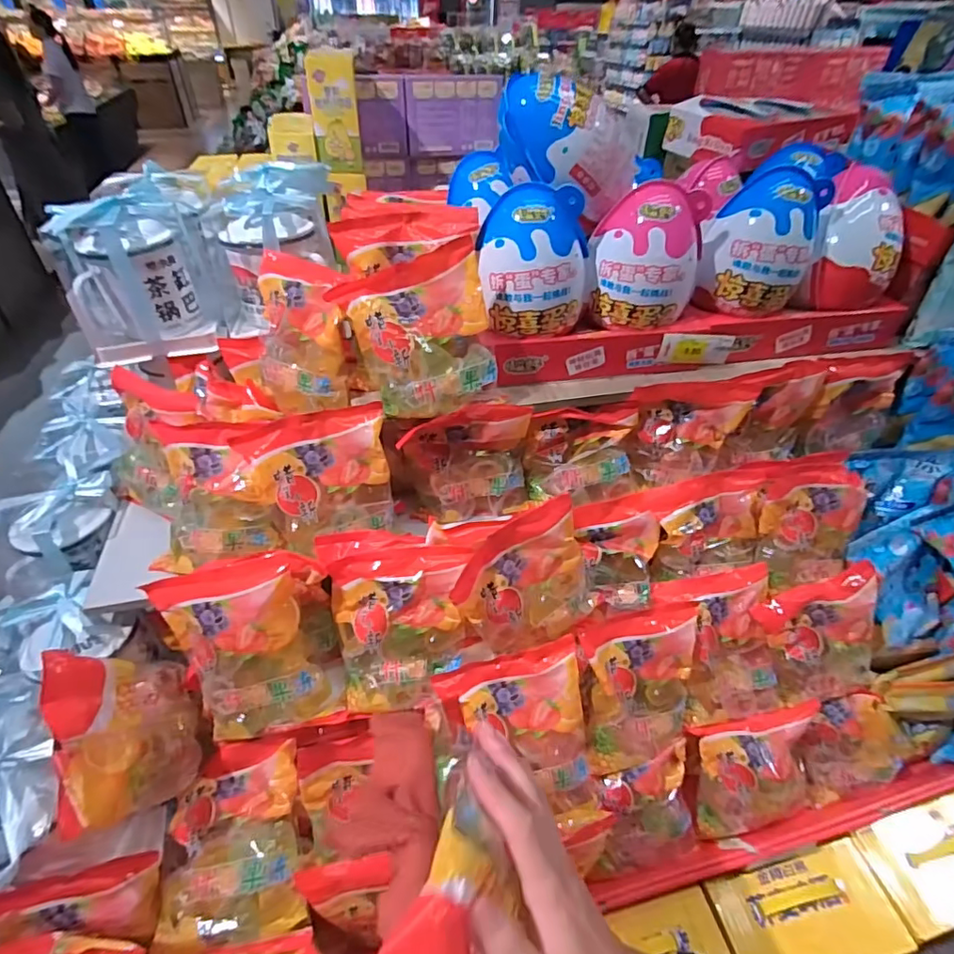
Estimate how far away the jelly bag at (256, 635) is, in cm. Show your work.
Edges: (227, 560), (284, 730)
Actual size ≈ 19.9 cm
Size in the image = √((284 − 227)² + (730 − 560)²) = 179 px
Focal length ≈ 530 px
Distance = focal length × actual size / size in the image = 530 × 19.9 / 179 = 58.9 cm
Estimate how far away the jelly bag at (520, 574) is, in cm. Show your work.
Edges: (451, 602), (580, 545)
Actual size ≈ 16.5 cm
Size in the image = √((580 − 451)² + (602 − 545)²) = 141 px
Distance = focal length × actual size / size in the image = 530 × 16.5 / 141 = 62.0 cm
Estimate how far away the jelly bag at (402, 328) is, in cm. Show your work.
Edges: (396, 264), (453, 410)
Actual size ≈ 17.4 cm
Size in the image = √((453 − 396)² + (410 − 264)²) = 157 px
Distance = focal length × actual size / size in the image = 530 × 17.4 / 157 = 58.7 cm
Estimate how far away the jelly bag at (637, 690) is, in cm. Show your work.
Edges: (638, 612), (637, 766)
Actual size ≈ 18.7 cm
Size in the image = √((638 − 637)² + (766 − 612)²) = 154 px
Distance = focal length × actual size / size in the image = 530 × 18.7 / 154 = 64.4 cm
